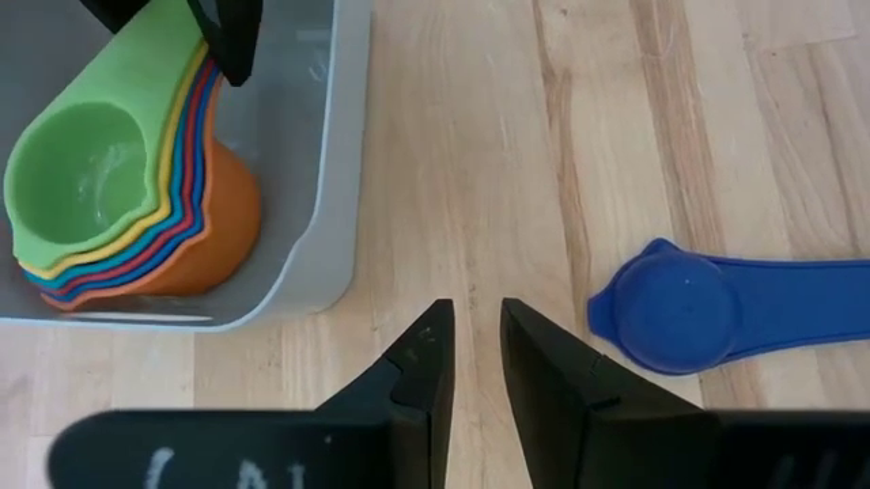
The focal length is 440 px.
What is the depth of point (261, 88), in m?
0.24
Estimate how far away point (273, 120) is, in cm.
23.3
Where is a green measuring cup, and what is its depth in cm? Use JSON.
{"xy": [79, 181], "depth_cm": 17.0}
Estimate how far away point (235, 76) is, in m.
0.17
